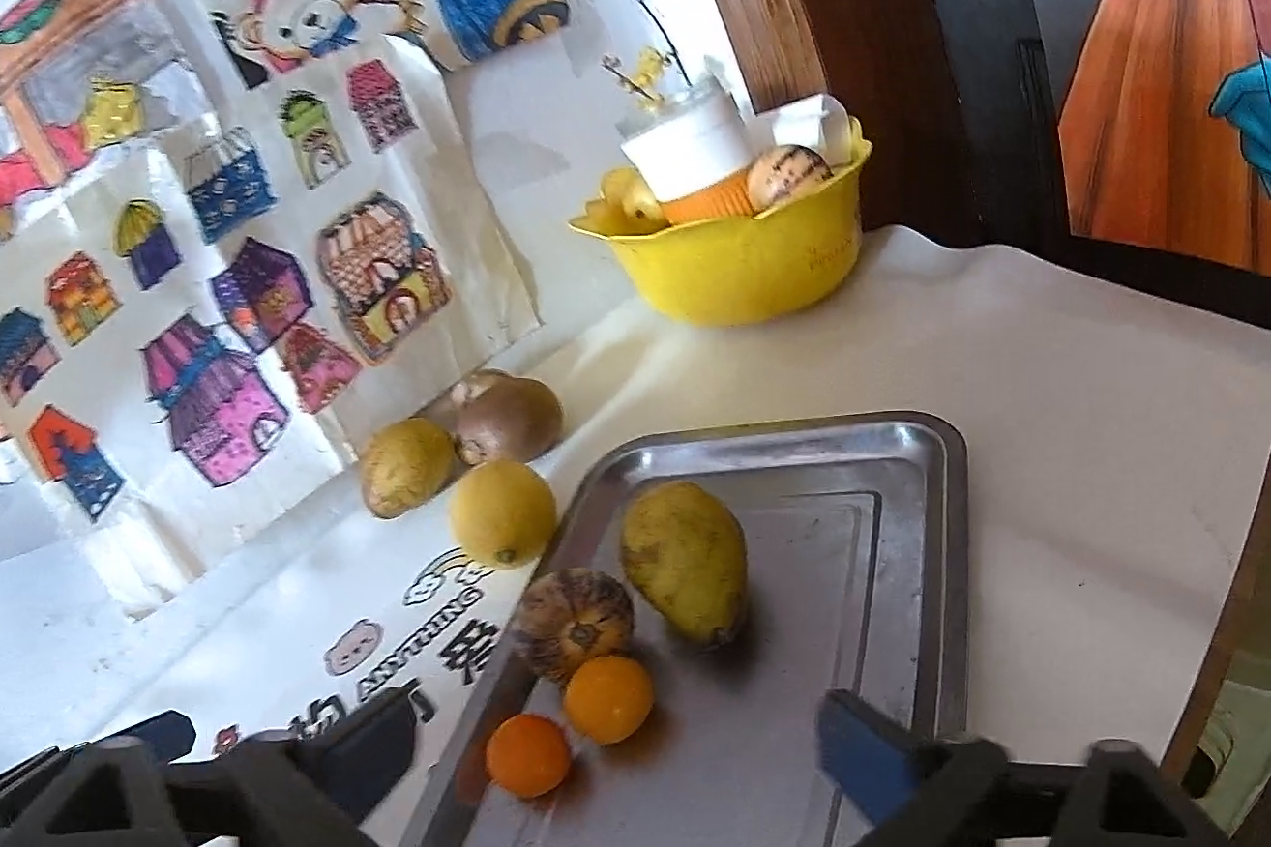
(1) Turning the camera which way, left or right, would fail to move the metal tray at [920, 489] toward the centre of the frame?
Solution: left
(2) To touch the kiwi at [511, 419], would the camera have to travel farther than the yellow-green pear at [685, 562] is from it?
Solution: yes
